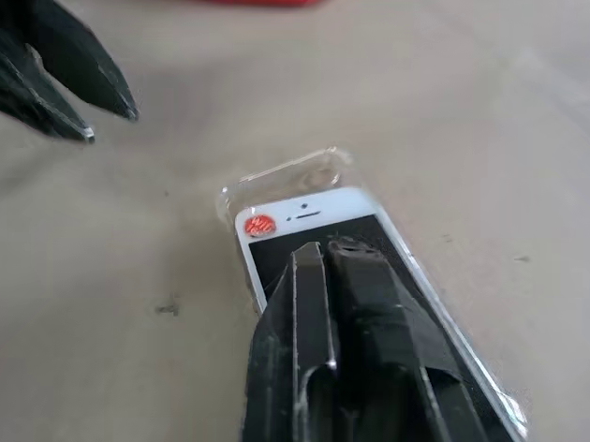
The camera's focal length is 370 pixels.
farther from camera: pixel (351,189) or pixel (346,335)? Pixel (351,189)
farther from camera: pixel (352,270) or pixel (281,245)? Pixel (281,245)
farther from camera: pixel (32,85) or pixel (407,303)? Pixel (32,85)
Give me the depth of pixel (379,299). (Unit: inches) ~2.5 inches
